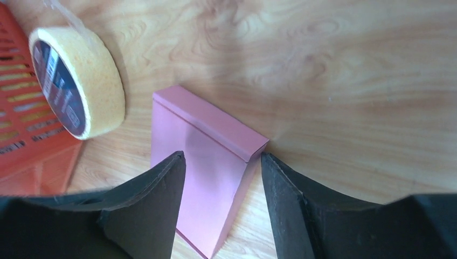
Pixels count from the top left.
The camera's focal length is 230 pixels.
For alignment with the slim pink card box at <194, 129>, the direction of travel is left.
